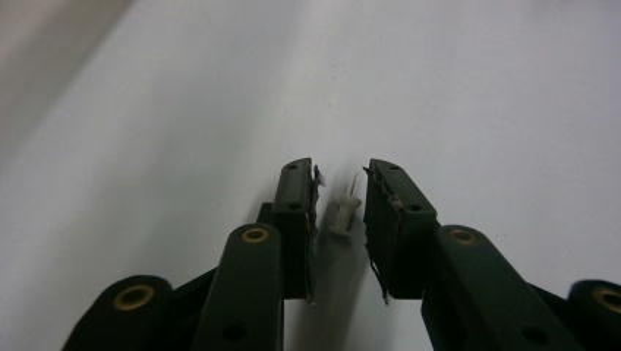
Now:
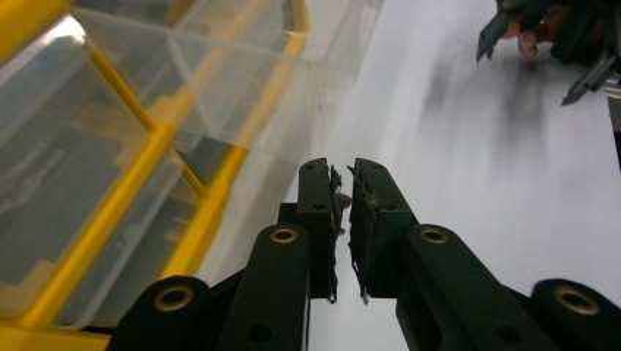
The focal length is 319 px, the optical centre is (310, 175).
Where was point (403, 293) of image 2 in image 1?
on the gripper
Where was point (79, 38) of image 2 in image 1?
out of view
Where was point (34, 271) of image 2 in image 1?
out of view
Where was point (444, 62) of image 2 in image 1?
out of view
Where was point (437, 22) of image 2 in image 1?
out of view
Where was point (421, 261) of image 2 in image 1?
on the gripper
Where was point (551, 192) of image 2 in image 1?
out of view
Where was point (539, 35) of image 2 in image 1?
out of view
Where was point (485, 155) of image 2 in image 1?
out of view
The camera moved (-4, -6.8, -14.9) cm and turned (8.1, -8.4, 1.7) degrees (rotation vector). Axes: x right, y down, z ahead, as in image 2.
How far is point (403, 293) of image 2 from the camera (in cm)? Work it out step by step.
Match in image 1: it moves with the camera, so can't triangulate
Depth: about 7.7 cm
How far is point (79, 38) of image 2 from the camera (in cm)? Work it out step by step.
Match in image 1: out of view, so can't triangulate
Depth: about 13.4 cm
